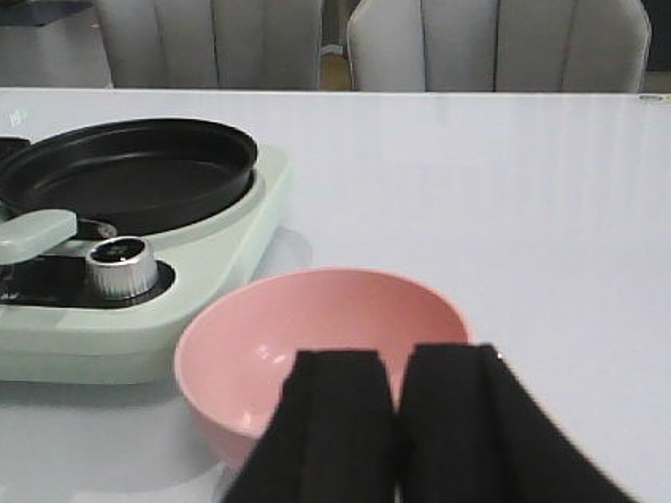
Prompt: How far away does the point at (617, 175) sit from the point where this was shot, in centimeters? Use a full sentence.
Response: The estimated depth of the point at (617, 175) from the camera is 65.2 cm.

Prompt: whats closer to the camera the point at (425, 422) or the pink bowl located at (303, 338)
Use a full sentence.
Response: Of the point at (425, 422) and the pink bowl located at (303, 338), the camera is closer to the point at (425, 422).

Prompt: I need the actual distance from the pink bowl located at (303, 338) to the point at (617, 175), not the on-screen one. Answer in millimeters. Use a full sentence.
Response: The pink bowl located at (303, 338) and the point at (617, 175) sit about 372 mm from each other.

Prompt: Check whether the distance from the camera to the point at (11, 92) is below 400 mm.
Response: No

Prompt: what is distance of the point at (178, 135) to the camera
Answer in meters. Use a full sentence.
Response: The point at (178, 135) is at a depth of 0.579 m.

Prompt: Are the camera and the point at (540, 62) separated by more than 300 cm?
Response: No

